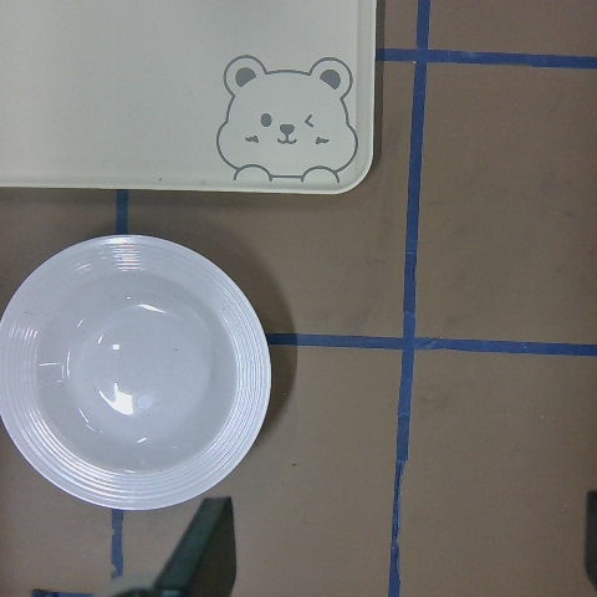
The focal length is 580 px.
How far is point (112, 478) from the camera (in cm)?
47.4
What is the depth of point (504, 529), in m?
0.507
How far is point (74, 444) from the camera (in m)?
0.475
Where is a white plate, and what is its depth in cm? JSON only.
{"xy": [132, 355], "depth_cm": 48.8}
